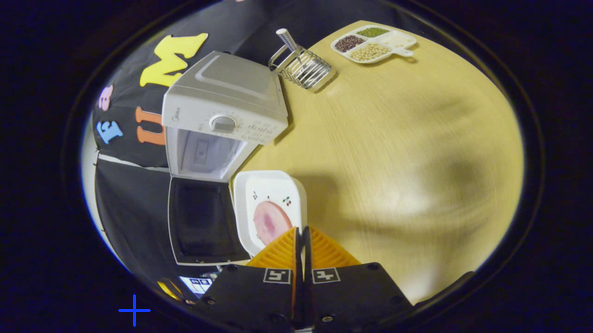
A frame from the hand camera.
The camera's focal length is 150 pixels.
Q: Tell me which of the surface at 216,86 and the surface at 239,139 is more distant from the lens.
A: surface at 239,139
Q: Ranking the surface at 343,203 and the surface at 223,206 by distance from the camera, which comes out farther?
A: surface at 223,206
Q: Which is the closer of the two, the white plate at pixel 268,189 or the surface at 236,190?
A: white plate at pixel 268,189
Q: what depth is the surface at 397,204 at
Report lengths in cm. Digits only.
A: 13.7
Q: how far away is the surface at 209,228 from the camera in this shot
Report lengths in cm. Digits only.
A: 36.9
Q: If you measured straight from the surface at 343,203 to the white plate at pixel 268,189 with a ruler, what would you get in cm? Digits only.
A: 10.5
